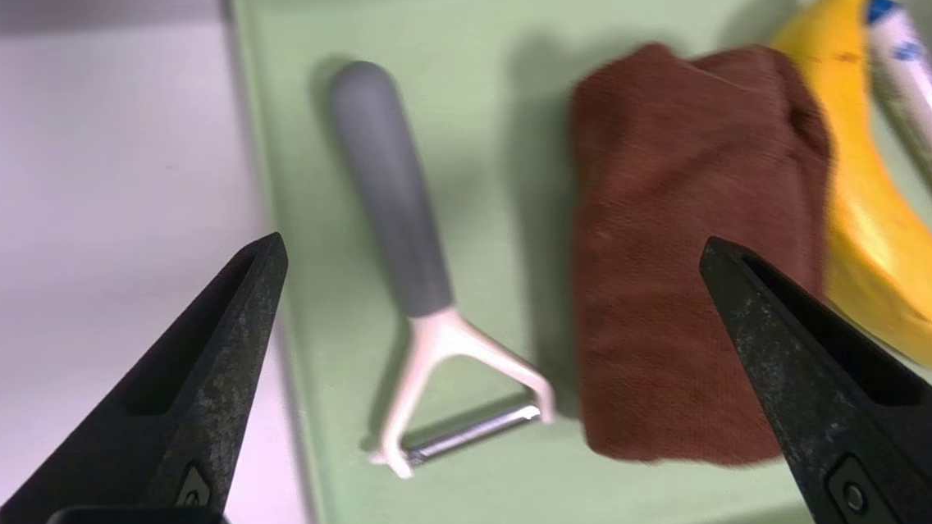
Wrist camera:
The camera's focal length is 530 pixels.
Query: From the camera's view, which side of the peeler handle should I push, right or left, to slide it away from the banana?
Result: Right
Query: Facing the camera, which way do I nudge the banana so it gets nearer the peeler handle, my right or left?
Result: Right
